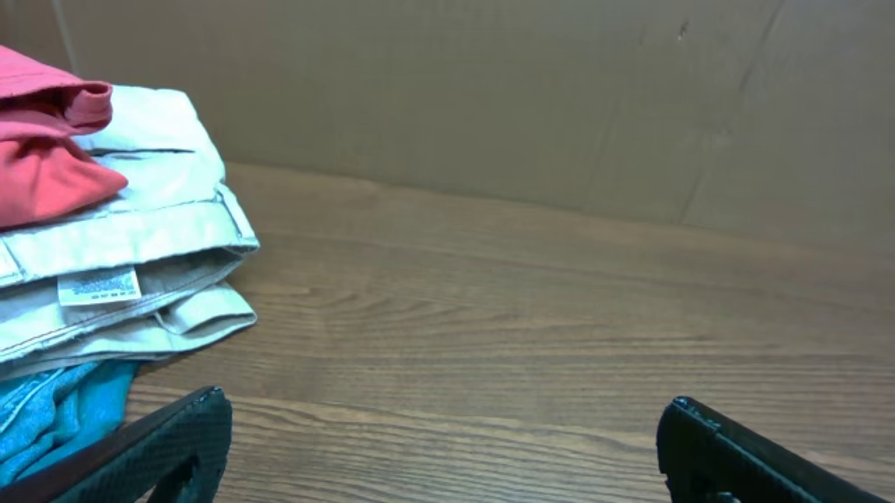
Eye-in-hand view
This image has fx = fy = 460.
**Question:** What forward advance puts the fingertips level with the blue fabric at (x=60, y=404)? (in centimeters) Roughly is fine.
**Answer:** 11

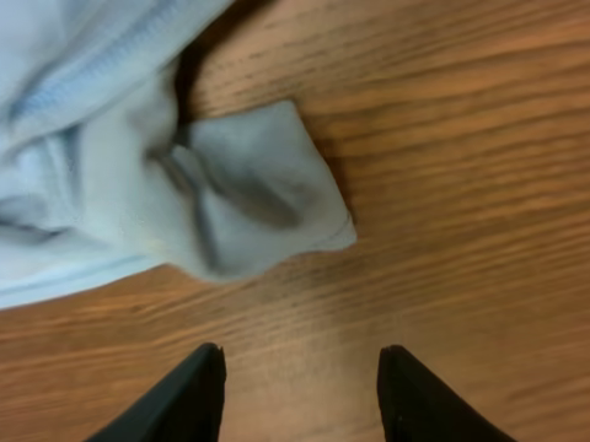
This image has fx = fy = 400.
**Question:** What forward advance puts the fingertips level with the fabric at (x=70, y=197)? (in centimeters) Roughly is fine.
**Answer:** 7

